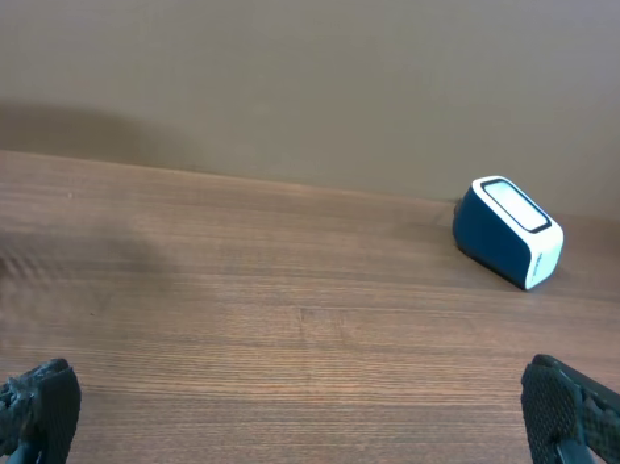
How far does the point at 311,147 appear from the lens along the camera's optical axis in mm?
613

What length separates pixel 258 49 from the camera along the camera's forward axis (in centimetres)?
53.5

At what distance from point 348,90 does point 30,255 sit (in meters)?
0.420

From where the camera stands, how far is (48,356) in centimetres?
29.2

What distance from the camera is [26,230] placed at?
1.362 feet

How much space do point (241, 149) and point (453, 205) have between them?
13.27 inches

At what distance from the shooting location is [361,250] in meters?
0.503

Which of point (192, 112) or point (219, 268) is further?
point (192, 112)

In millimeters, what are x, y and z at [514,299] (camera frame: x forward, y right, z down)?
(473, 225, 74)

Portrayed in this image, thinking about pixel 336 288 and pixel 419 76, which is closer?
pixel 336 288

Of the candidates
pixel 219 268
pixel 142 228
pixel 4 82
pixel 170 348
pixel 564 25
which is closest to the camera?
pixel 170 348

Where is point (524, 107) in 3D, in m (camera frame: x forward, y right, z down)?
(0.619, 0.310, -0.180)

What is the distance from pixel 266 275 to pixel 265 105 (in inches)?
10.23

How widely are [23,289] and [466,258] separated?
47.1cm

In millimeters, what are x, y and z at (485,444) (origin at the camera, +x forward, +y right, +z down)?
(300, 123, 150)

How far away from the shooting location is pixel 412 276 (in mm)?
474

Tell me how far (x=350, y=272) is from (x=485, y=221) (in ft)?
0.570

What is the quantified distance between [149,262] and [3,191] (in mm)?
213

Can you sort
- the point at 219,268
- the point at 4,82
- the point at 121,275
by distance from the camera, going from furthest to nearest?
the point at 4,82 > the point at 219,268 > the point at 121,275

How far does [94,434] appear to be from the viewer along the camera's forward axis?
251 mm

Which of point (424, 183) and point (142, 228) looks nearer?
point (142, 228)

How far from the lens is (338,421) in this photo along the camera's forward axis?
11.53 inches

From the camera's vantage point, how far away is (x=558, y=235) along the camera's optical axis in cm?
49.8
